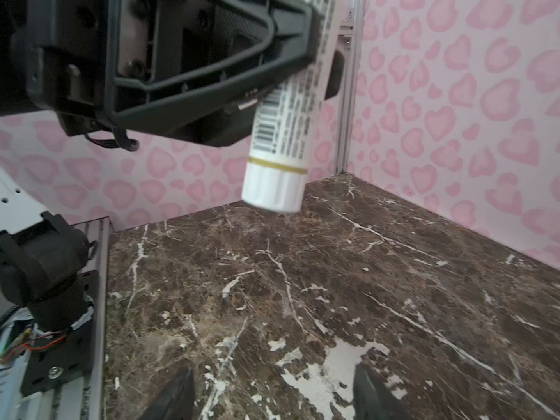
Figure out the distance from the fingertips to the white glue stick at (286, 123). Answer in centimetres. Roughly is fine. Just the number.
8
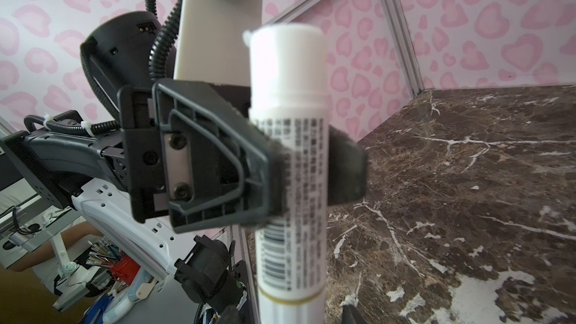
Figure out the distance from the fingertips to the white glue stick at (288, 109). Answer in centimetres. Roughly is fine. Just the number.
7
